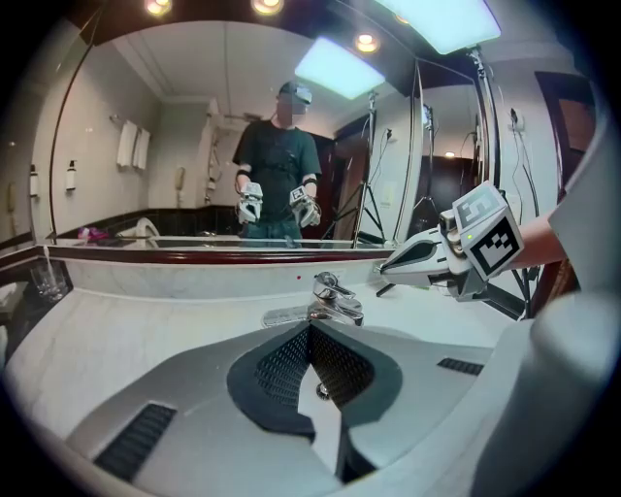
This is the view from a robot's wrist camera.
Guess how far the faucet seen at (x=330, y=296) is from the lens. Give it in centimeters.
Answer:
approx. 29 centimeters
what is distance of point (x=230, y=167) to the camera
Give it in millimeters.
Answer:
approx. 1623 millimeters
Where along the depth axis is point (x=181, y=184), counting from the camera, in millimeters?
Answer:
approx. 1150 millimeters
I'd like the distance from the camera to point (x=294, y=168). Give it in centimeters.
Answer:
approx. 83 centimeters
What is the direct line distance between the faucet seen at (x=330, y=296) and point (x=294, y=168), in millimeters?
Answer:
approx. 807 millimeters
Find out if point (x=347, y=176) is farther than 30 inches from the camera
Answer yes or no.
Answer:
yes
